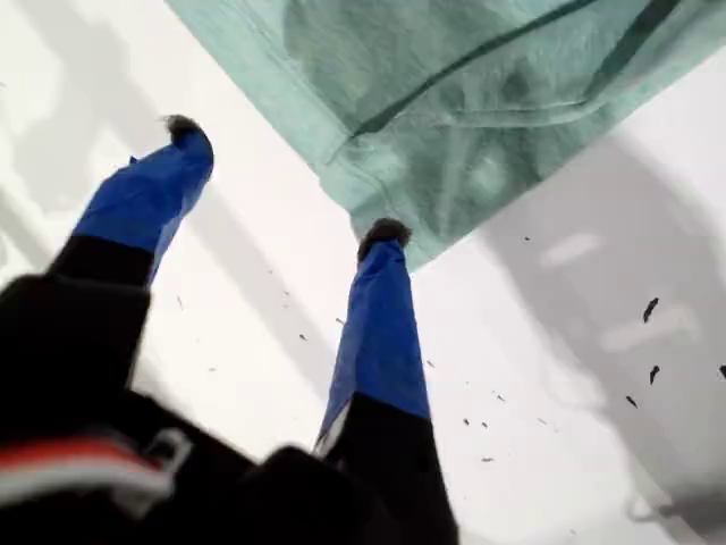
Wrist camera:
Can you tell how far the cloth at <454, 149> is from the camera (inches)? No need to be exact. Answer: Looks like 8in.
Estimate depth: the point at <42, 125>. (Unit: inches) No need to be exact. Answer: About 11in.
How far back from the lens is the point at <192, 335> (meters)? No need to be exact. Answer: Looks like 0.33m.
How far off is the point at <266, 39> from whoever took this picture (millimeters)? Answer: It's roughly 200mm from the lens.
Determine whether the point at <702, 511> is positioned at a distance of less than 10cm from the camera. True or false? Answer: false
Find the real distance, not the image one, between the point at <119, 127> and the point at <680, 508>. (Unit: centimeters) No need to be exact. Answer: About 31cm.
